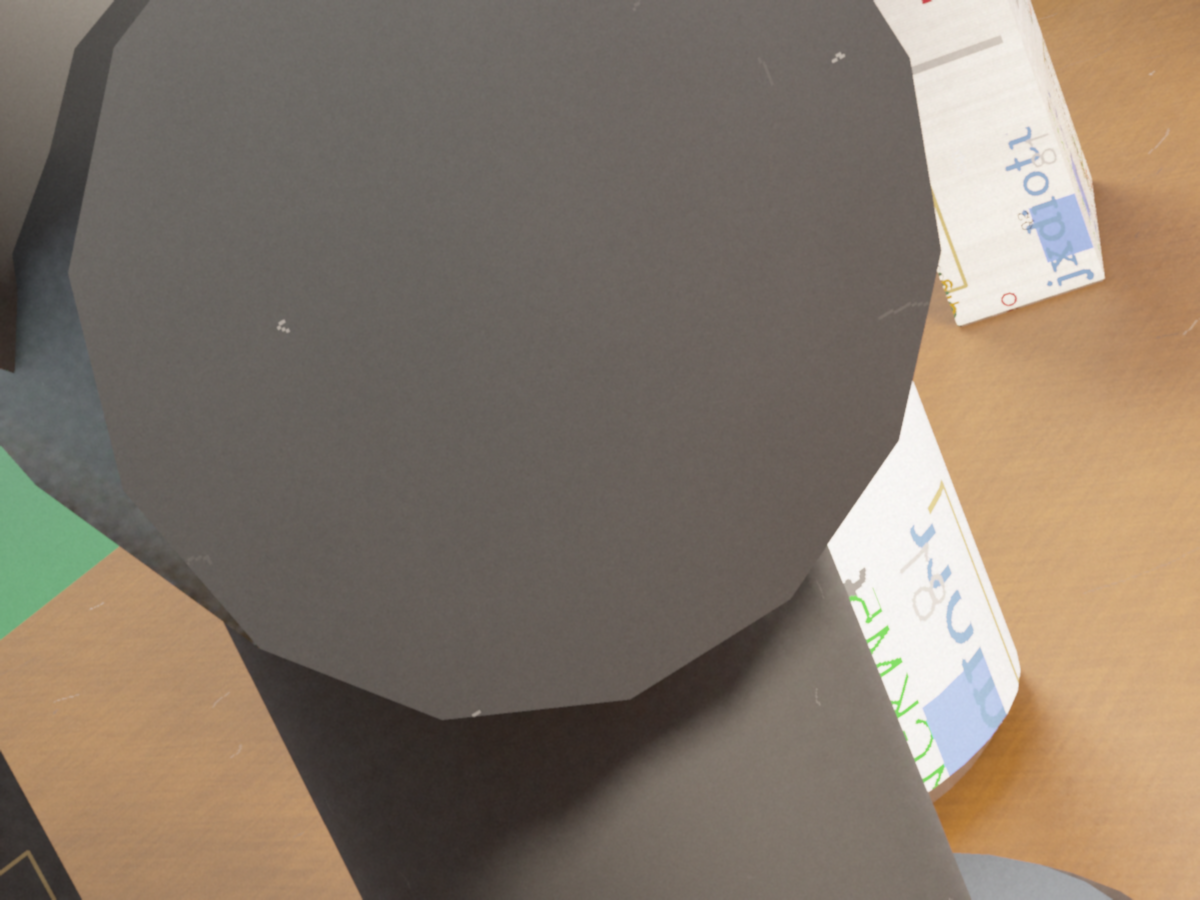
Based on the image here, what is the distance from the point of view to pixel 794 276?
221 mm

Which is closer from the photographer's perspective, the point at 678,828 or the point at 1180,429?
the point at 678,828

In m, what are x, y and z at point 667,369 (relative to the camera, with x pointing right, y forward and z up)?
(0.006, 0.217, 0.007)

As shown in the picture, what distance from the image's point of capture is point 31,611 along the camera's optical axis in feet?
10.111

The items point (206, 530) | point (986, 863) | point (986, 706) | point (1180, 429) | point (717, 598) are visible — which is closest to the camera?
point (206, 530)

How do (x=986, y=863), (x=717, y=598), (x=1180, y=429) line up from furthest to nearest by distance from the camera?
(x=1180, y=429) > (x=986, y=863) > (x=717, y=598)

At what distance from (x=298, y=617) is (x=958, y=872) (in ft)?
0.334

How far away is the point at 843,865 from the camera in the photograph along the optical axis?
0.250 m

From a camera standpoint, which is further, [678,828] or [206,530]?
[678,828]

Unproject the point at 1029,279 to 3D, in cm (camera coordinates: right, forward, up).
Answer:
(10.5, 59.9, 4.2)

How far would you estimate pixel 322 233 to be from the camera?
0.202 metres

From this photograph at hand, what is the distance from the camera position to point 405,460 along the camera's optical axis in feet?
0.682

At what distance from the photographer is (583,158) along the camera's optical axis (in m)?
0.211

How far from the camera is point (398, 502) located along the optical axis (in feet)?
0.683

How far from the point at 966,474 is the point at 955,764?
0.134 m

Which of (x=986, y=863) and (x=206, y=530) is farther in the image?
(x=986, y=863)

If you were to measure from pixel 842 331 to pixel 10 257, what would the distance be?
0.075 metres

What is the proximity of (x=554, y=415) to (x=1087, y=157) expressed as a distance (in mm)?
508

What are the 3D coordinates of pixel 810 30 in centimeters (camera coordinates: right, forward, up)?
(1.9, 21.8, 3.8)

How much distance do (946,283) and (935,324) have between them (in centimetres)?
1.7

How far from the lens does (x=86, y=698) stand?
61.2 centimetres

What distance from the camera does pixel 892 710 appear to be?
268 mm

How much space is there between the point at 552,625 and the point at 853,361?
37mm
